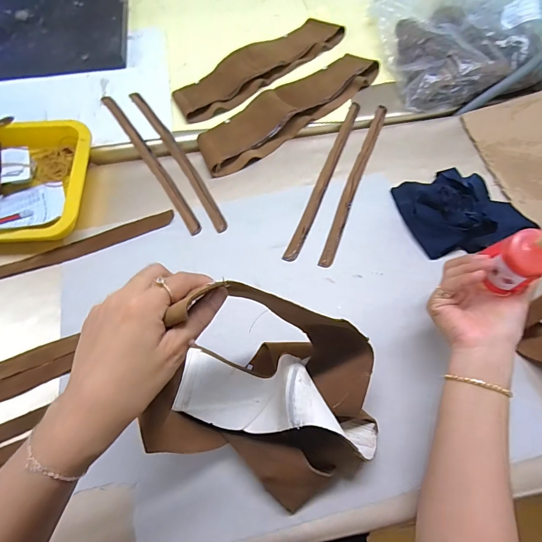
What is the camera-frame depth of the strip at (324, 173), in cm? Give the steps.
Opposite edges: (358, 104), (288, 261)
Physical span across the view: about 26.3 cm
Apparent span = sqrt((358 - 288)^2 + (261 - 104)^2) = 172 px
Focal length: about 350 px
Distance from the camera = focal length * physical span / apparent span = 350 * 26.3 / 172 = 53.5 cm
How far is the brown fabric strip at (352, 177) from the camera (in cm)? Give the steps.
Opposite edges: (382, 106), (323, 267)
Physical span across the view: about 26.2 cm
Apparent span = sqrt((382 - 323)^2 + (267 - 106)^2) = 171 px
Distance from the camera = focal length * physical span / apparent span = 350 * 26.2 / 171 = 53.6 cm
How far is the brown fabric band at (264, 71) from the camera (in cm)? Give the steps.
Opposite edges: (183, 117), (335, 24)
Physical span across the view: about 31.9 cm
Apparent span = sqrt((335 - 183)^2 + (117 - 24)^2) = 178 px
Distance from the camera = focal length * physical span / apparent span = 350 * 31.9 / 178 = 62.7 cm
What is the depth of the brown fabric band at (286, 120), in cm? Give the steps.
Opposite edges: (208, 171), (373, 60)
Physical span across the view: about 33.0 cm
Apparent span = sqrt((373 - 208)^2 + (171 - 60)^2) = 199 px
Distance from the camera = focal length * physical span / apparent span = 350 * 33.0 / 199 = 58.0 cm
